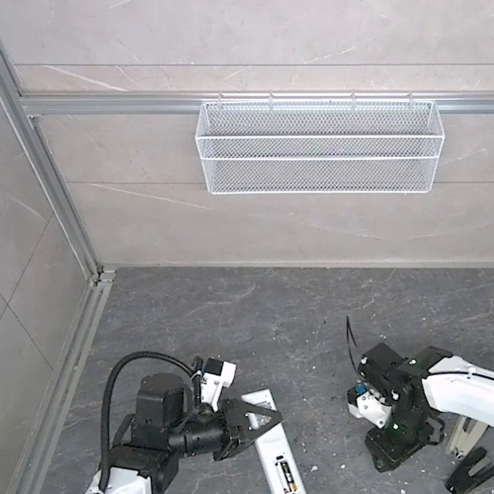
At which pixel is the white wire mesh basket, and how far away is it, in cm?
(289, 156), 95.2 cm
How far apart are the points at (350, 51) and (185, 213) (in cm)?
50.6
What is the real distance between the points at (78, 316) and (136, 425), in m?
0.641
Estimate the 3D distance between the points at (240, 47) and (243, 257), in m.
0.497
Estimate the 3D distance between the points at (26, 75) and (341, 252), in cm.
72.6
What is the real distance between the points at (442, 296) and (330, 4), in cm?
64.7
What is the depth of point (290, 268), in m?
1.226
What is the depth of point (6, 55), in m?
0.873
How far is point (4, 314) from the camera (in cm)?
92.4
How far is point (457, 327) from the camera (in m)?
1.115
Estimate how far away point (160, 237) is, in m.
1.197
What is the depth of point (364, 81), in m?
0.919
